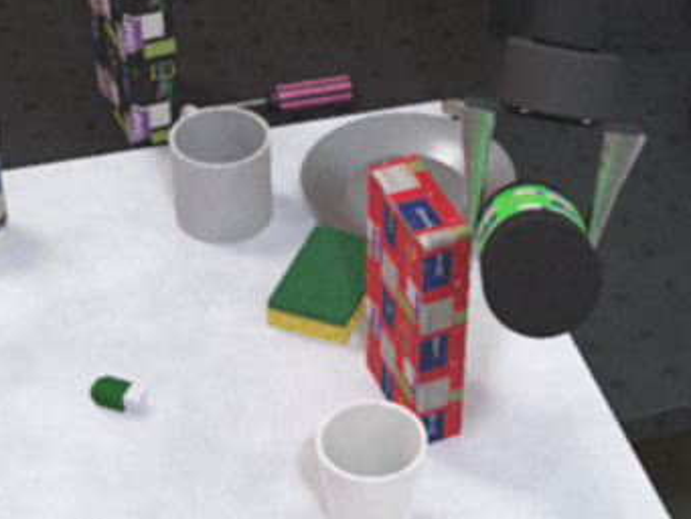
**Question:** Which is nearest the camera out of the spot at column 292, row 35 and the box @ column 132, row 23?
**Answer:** The box @ column 132, row 23

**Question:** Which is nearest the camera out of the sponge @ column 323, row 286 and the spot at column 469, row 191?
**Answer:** The spot at column 469, row 191

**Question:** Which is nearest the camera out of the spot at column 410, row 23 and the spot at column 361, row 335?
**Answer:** The spot at column 361, row 335

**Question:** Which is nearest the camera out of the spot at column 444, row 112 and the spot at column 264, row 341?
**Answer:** The spot at column 264, row 341

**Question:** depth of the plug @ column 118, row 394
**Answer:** 1.22 meters

